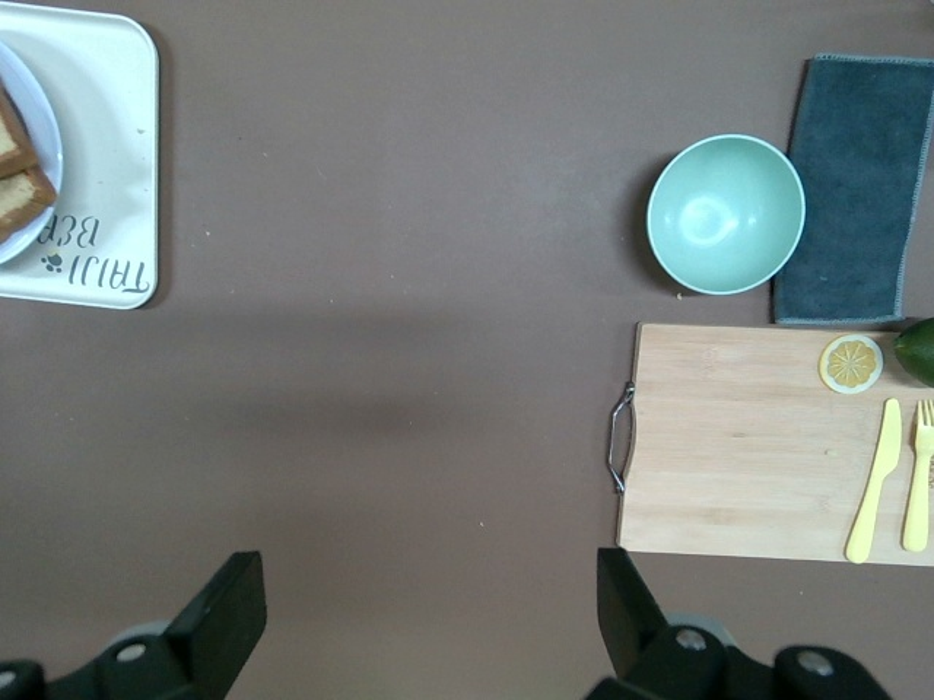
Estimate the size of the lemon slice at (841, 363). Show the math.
Actual size ≈ 5.9 cm
Opposite edges: (819, 363), (882, 363)
Apparent size = 882 − 819 = 63 px
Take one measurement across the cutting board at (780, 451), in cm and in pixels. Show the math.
Actual size ≈ 23.8 cm
Opposite edges: (775, 558), (787, 329)
Apparent size = √((787 − 775)² + (558 − 329)²) = 229 px
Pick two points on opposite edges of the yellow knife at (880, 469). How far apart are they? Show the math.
Actual size ≈ 16.7 cm
Opposite edges: (856, 562), (898, 404)
Apparent size = √((898 − 856)² + (562 − 404)²) = 163 px
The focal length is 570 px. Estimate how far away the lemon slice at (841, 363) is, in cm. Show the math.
Distance from the camera = focal length × actual size / apparent size = 570 × 5.9 / 63 = 53.4 cm
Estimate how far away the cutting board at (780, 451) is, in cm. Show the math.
Distance from the camera = focal length × actual size / apparent size = 570 × 23.8 / 229 = 59.2 cm
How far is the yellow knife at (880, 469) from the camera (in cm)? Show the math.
Distance from the camera = focal length × actual size / apparent size = 570 × 16.7 / 163 = 58.4 cm
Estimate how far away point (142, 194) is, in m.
0.54
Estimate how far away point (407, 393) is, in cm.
56.6
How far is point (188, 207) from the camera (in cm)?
53.9
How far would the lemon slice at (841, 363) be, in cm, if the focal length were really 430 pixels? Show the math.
Distance from the camera = focal length × actual size / apparent size = 430 × 5.9 / 63 = 40.3 cm
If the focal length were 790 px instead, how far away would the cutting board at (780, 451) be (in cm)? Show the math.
Distance from the camera = focal length × actual size / apparent size = 790 × 23.8 / 229 = 82.1 cm
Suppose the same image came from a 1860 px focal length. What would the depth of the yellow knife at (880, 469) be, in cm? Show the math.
Distance from the camera = focal length × actual size / apparent size = 1860 × 16.7 / 163 = 190.6 cm
